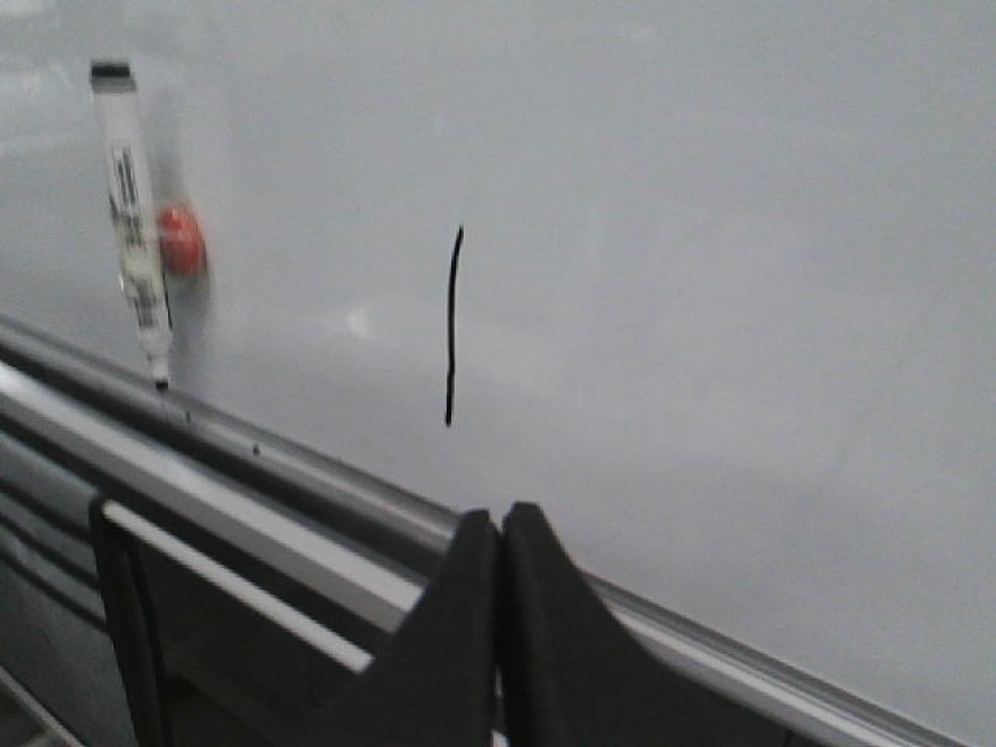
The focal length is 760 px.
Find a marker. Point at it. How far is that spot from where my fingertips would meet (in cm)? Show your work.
Where the fingertips would meet: pixel (508, 564), depth ≈ 11.7 cm
Marker: pixel (115, 97), depth ≈ 27.5 cm
Ahead = object depth - fingertip depth = 27.5 - 11.7 = 15.8 cm
Right of the fingertips ≈ -14.0 cm
Down from the fingertips ≈ -12.5 cm
Total distance = √(ahead² + right² + down²) = √(15.8² + (-14.0)² + (-12.5)²) = 24.5 cm
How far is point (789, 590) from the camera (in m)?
0.216
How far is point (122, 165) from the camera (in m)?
0.285
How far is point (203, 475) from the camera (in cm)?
39.0
